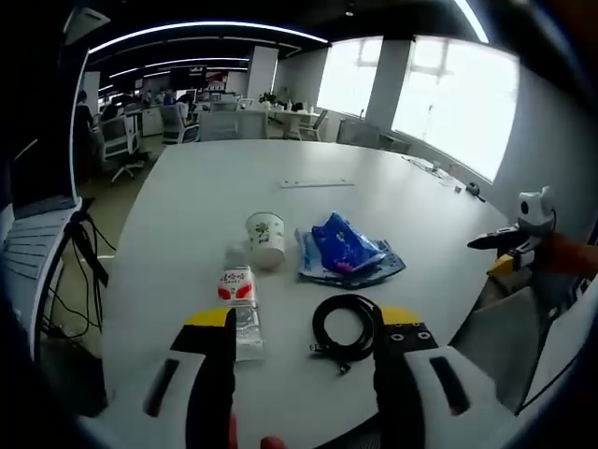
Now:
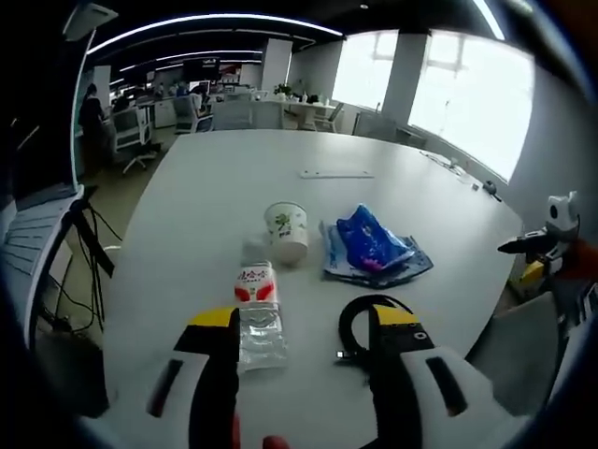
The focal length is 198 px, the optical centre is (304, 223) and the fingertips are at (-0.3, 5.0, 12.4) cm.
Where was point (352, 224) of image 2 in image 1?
[326, 230]
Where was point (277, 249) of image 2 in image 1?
[256, 254]
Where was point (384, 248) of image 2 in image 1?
[356, 251]
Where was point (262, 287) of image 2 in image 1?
[241, 287]
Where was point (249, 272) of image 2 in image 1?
[229, 274]
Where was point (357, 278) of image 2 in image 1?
[330, 279]
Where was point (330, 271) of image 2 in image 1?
[304, 274]
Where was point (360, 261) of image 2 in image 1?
[333, 264]
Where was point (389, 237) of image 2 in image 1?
[361, 241]
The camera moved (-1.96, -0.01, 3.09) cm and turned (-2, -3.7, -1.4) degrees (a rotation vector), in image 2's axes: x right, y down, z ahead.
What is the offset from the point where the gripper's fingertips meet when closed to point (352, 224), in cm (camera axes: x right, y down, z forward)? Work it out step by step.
Same point in image 1: (326, 230)
Lens distortion: too large to triangulate
Depth ≈ 34.8 cm
Right of the camera ≈ 8.6 cm
Down from the camera ≈ 0.2 cm
From the fingertips = (right, down, depth) - fingertips = (8.6, 0.2, 34.8) - (-0.3, 5.0, 12.4) = (8.9, -4.8, 22.4) cm
Between the fingers? no
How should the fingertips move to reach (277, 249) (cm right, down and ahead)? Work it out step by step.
Same point in image 1: (256, 254)
Lens distortion: small
Without the rotation = (256, 254) rotated by (2, 3.7, 1.4) degrees = (269, 246)
Disparity in x = 269 - 277 = -8 px, too small to triangulate
Depth ≈ 26.2 cm
Right of the camera = (x - centre x) * depth / focal length = (277 - 304) * 26.2 / 198 = -3.6 cm
Down from the camera = (y - centre y) * depth / focal length = (249 - 223) * 26.2 / 198 = 3.4 cm
From the fingertips = (right, down, depth) - fingertips = (-3.6, 3.4, 26.2) - (-0.3, 5.0, 12.4) = (-3.3, -1.6, 13.8) cm
Between the fingers? no
